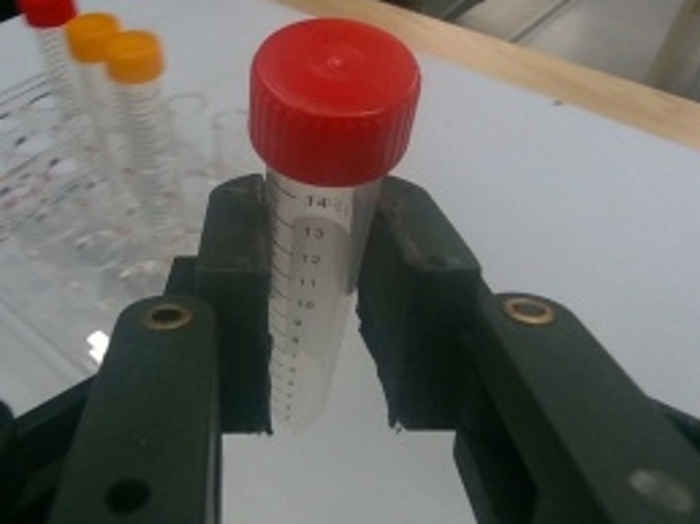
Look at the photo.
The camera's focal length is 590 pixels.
**right or left: to end up in the horizontal centre of the frame, which way does the orange cap @ (134, 52) move?**
right

**Is the orange cap @ (134, 52) narrow enough to fit between fingers with a 4 centimetres opening?**
Yes

